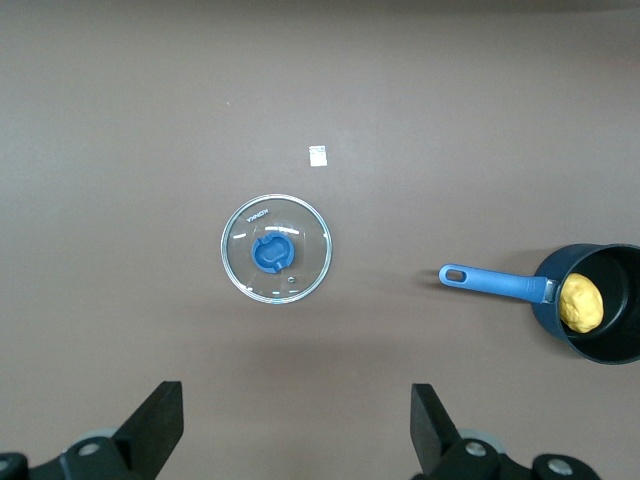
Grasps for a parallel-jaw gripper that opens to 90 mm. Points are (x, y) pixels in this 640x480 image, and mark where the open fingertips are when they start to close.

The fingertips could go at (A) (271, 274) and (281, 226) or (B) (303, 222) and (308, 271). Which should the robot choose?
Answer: A

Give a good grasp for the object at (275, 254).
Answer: [[259, 230], [290, 271]]

